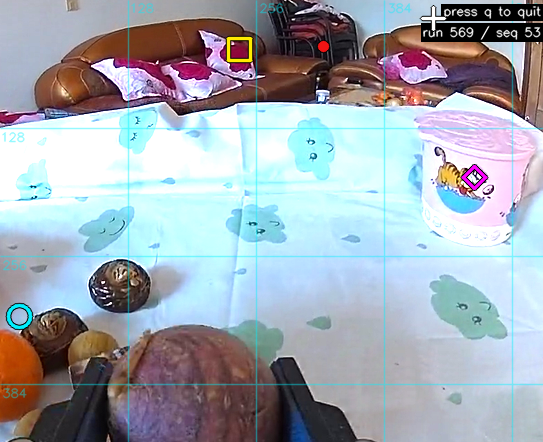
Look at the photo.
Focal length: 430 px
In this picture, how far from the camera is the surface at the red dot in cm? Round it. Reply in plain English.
The surface at the red dot sits 360 cm from the camera.

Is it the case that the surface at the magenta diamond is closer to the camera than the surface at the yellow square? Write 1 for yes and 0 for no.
1

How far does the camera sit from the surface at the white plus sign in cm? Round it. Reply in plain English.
By my estimate, the surface at the white plus sign is 347 cm from the camera.

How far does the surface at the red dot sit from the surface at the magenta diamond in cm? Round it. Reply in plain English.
Going straight from the surface at the magenta diamond to the surface at the red dot covers 367 cm.

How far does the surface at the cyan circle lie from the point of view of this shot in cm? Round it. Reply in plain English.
The surface at the cyan circle has a depth from the camera of 23 cm.

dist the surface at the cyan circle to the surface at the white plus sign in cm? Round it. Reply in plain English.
Going straight from the surface at the cyan circle to the surface at the white plus sign covers 416 cm.

